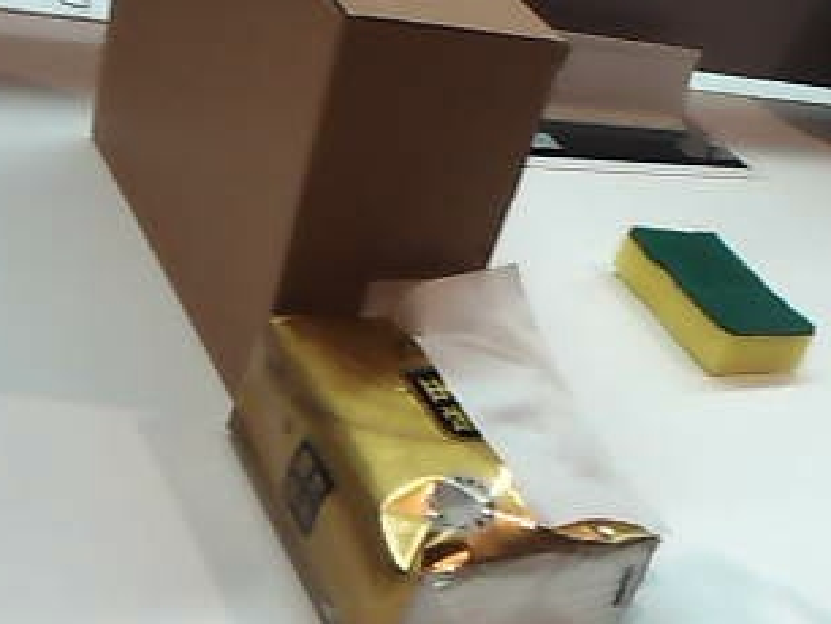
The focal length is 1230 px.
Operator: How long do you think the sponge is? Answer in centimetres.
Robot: 12.0
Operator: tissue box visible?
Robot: Yes.
